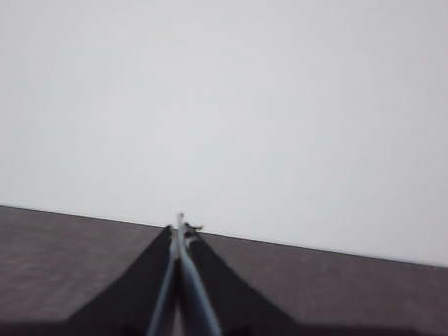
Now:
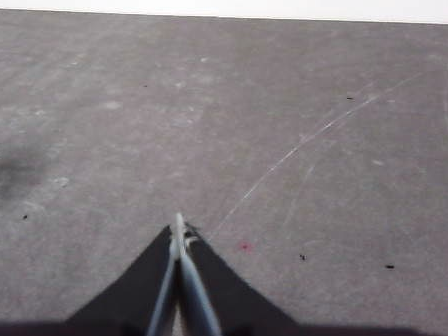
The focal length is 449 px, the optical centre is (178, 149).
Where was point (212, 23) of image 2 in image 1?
[220, 244]
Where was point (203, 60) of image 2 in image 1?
hidden
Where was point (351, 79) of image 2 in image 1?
hidden
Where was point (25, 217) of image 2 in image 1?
out of view
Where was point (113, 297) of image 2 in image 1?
on the gripper
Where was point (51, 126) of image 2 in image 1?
out of view
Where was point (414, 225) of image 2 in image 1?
out of view
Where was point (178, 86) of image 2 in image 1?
hidden
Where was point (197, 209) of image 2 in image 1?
out of view
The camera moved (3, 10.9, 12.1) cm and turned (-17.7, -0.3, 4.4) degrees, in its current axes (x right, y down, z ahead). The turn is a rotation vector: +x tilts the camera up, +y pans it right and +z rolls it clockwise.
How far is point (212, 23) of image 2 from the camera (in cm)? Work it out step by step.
Match in image 1: (220, 244)
Lens distortion: small
With the camera's turn undone = (220, 244) rotated by (17.7, 0.3, -4.4) degrees = (223, 100)
Disparity in y = 100 − 23 = 77 px
Pixels from centre = 100 − 149 = -49 px
Depth = (focal length × move down − pixels from centre × move ahead) ÷ disparity = (449 × 10.9 − (-49) × 12.1) ÷ 77 = (4894.1 − (-592.9)) ÷ 77 = 5487 ÷ 77 = 71.3 cm
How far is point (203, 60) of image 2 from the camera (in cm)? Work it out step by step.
Match in image 1: hidden, so can't triangulate
Depth ≈ 57.9 cm
